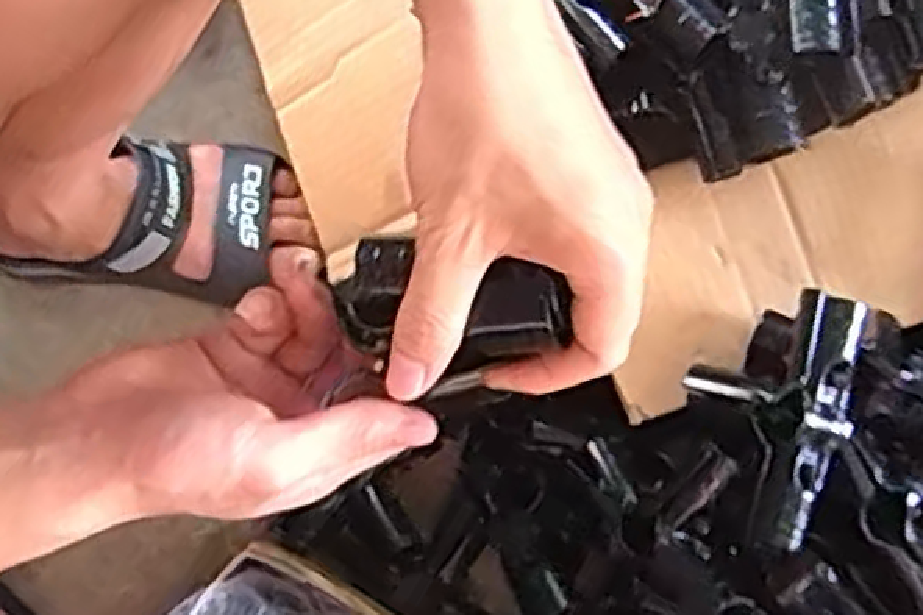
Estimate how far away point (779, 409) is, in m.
0.506
